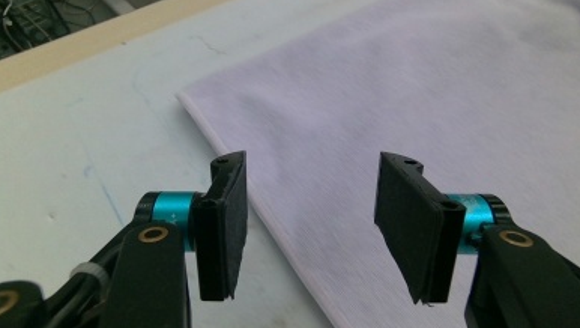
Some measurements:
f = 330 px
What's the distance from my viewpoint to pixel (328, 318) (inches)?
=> It's about 6.3 inches away.
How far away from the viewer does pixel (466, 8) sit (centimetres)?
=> 30.8 centimetres or so.
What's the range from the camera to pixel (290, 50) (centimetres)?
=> Estimated at 27.4 centimetres.
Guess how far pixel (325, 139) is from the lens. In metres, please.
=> Around 0.222 metres.
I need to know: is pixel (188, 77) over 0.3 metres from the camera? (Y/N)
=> N
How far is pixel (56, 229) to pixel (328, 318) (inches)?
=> Close to 6.3 inches.
